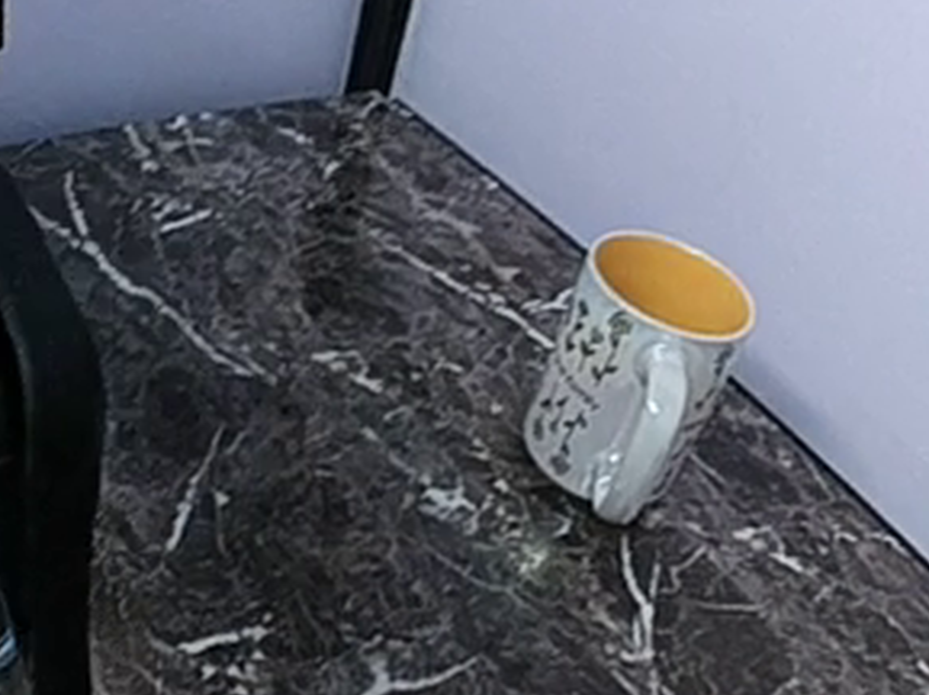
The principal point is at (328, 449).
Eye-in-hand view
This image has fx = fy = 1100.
[request] Give me the signed offset of the mug from the camera along each of the axes x right, y up, z forward, in cm.
[reply] 14.7, 3.8, 47.6
